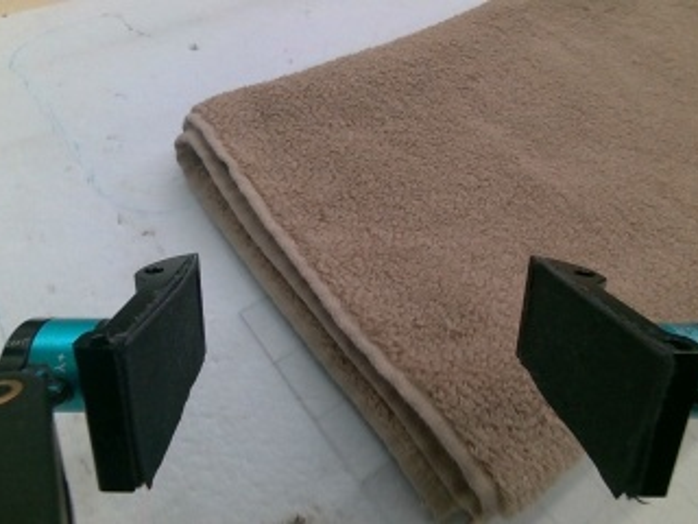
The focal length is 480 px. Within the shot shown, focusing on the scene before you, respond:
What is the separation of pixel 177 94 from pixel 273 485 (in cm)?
20.0

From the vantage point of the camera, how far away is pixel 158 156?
21.5 cm

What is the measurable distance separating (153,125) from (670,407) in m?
0.230

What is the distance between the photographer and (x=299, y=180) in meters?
0.182

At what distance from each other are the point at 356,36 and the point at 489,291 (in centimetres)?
21.0

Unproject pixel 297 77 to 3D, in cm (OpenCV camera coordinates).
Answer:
(-2.4, -8.4, 21.5)

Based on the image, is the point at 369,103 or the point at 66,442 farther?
the point at 369,103

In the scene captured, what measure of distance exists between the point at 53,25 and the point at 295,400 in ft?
0.911

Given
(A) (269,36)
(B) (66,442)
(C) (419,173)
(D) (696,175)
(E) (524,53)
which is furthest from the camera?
(A) (269,36)

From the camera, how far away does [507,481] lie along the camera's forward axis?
0.403 feet

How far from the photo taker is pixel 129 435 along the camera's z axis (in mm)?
67

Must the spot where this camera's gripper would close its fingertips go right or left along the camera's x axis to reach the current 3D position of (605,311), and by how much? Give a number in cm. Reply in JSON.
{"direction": "right", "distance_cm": 4.0}

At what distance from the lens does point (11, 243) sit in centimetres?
17.7

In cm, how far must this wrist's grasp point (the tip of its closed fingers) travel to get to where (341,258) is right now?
5.0

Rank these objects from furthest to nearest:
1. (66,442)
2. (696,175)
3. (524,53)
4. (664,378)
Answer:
(524,53) > (696,175) > (66,442) > (664,378)

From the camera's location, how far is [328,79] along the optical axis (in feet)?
0.709

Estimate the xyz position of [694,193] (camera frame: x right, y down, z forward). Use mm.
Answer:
(145, -29, 208)

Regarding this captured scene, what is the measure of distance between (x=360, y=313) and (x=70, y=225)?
0.126 meters

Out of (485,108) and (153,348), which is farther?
(485,108)

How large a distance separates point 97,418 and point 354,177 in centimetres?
13.9

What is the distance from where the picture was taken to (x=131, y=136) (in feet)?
0.726

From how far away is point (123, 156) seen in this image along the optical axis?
0.213 metres

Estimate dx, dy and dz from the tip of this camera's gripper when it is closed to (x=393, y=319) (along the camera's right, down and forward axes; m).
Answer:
(0.012, 0.010, 0.035)

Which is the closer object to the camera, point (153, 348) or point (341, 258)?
point (153, 348)

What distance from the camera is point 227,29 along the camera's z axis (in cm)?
28.9

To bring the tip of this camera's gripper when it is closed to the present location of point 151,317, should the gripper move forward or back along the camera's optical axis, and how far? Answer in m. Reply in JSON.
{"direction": "back", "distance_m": 0.039}

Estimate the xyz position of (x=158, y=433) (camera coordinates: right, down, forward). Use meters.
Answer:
(-0.031, 0.028, 0.075)
